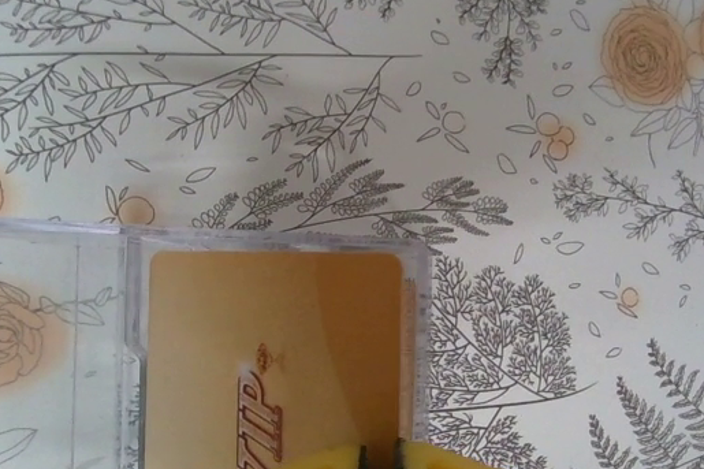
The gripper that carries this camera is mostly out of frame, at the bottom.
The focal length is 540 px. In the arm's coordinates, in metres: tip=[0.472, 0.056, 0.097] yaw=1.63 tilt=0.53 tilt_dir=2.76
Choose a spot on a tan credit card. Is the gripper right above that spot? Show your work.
Tan credit card: pixel (272, 334)
Going straight down, the gripper lands at: (314, 387)
Offset right in the image ≈ -0.018 m
Offset up in the image ≈ 0.023 m
Image right, in the arm's axes = (cos(yaw), sin(yaw)) = (cos(1.63), sin(1.63)) = (-0.059, 0.998)
Image up, in the arm's axes = (-sin(yaw), cos(yaw)) = (-0.998, -0.059)
Move = offset right × image right + offset up × image up = -0.018 × (-0.059, 0.998) + 0.023 × (-0.998, -0.059) = (-0.022, -0.019) m
Goal = tip + move = (0.472, 0.056) + (-0.022, -0.019) = (0.450, 0.037) m
Distance to move = √((-0.022)² + (-0.019)²) = 0.029 m
Lined up (within 0.02 m)? 0.029 ≥ 0.02, so no
